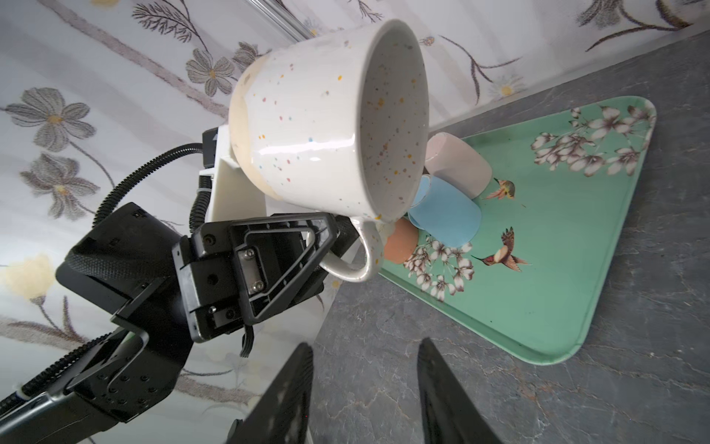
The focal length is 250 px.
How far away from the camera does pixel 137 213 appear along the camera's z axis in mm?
200

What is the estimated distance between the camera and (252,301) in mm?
163

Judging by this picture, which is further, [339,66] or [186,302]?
[186,302]

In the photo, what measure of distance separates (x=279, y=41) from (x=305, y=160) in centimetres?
68.0

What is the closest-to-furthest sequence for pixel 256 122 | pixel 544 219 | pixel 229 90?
pixel 256 122 → pixel 544 219 → pixel 229 90

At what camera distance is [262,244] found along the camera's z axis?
173 mm

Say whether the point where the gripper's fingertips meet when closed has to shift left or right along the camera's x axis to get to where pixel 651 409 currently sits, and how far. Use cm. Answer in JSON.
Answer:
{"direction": "right", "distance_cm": 21.7}

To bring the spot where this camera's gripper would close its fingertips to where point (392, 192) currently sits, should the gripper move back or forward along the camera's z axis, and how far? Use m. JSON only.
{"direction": "forward", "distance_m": 0.066}

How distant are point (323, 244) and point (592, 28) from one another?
0.493m

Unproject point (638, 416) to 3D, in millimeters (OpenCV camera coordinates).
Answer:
(210, 146, 191)

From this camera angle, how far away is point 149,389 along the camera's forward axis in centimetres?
20.9

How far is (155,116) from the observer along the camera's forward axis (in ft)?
1.792

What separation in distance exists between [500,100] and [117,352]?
0.683 meters

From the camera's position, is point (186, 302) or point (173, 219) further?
point (173, 219)

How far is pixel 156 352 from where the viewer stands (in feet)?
0.675

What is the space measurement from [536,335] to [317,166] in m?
0.293

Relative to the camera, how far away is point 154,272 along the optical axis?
20.0 cm

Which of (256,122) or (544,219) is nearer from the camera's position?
(256,122)

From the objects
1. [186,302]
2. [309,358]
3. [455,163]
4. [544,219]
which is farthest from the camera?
[455,163]

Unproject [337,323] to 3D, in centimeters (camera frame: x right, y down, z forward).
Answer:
(-6.1, 25.1, 61.0)

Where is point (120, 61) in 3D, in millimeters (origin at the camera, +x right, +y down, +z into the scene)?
(-502, -292, 518)

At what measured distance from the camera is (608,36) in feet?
1.177

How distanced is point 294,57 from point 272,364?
0.738 metres

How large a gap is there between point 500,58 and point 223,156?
51.1 cm

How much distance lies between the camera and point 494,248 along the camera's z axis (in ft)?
1.163

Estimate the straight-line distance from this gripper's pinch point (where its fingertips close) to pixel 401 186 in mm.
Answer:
100

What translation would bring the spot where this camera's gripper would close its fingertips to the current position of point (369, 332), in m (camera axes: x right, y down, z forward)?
(0.015, 0.171, 0.402)
